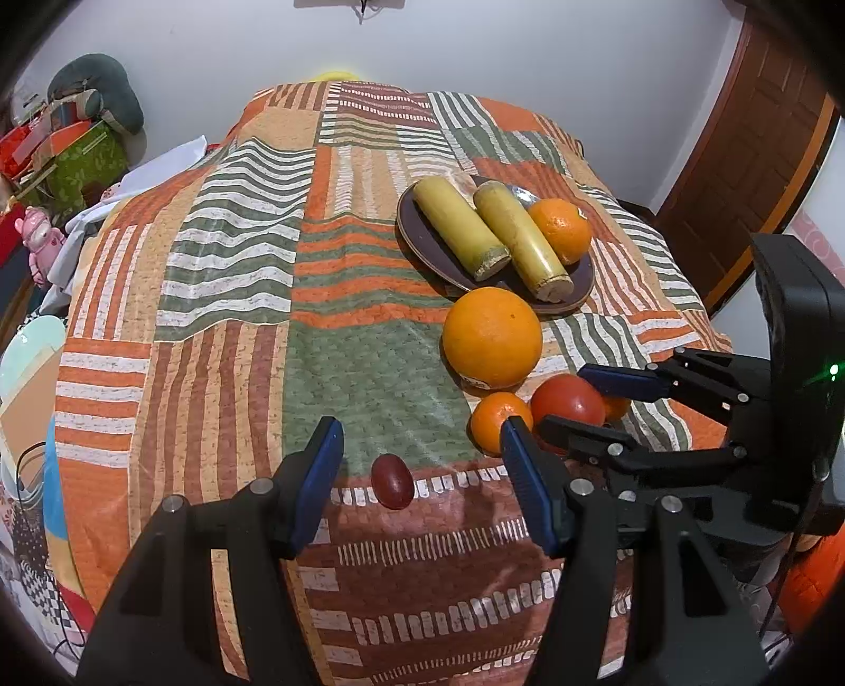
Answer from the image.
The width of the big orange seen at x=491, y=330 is 6 cm.
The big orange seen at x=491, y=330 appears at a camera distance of 18 cm.
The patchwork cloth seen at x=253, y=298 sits 20 cm from the camera.
